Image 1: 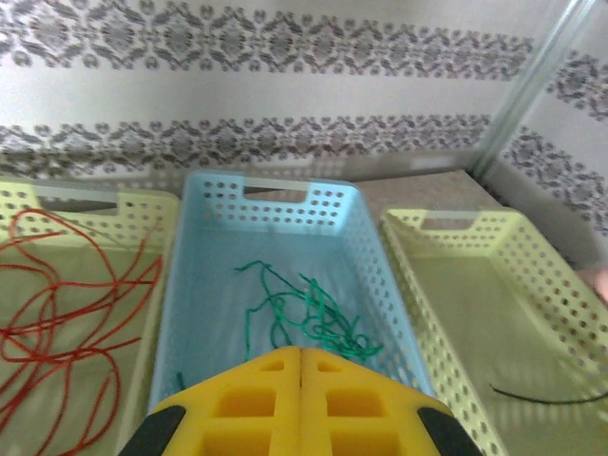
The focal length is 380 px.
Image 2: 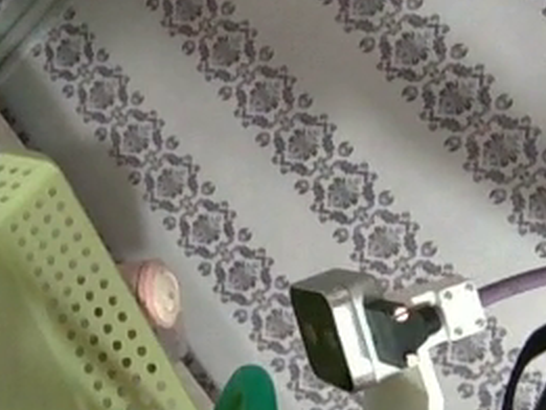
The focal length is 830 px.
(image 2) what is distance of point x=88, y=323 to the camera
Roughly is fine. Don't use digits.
twenty-four inches
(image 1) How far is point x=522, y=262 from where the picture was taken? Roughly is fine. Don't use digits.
nineteen inches
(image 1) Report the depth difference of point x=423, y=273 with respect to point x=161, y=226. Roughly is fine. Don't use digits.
three inches
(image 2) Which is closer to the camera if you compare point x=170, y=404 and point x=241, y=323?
point x=170, y=404
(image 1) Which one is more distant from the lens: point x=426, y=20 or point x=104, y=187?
point x=426, y=20
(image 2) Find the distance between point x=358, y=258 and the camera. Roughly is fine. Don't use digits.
thirty-one inches
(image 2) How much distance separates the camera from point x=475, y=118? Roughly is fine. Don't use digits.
twenty-nine inches
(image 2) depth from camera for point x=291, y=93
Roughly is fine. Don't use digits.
thirty-one inches
